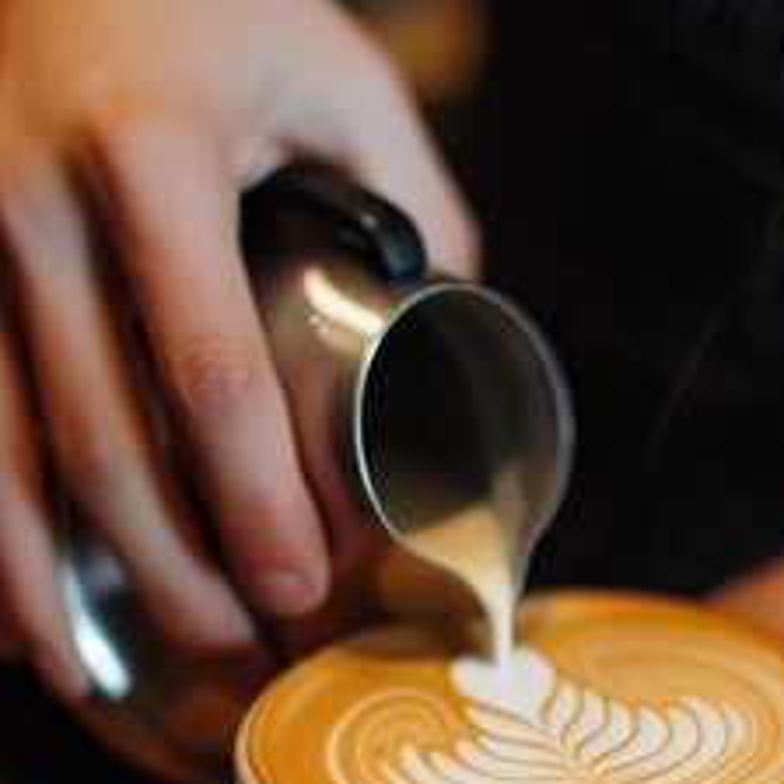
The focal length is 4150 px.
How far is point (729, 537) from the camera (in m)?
1.04
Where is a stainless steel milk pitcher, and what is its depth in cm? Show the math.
Position in the image: (369, 460)
Edge pixels: (145, 768), (460, 285)
Apparent span = √((460 − 145)² + (768 − 285)²) = 577 px
Actual span ≈ 11.3 cm
Depth = focal length × actual span / apparent span = 4150 × 11.3 / 577 = 81.3 cm
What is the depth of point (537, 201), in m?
1.06
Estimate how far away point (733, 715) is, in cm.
78.6
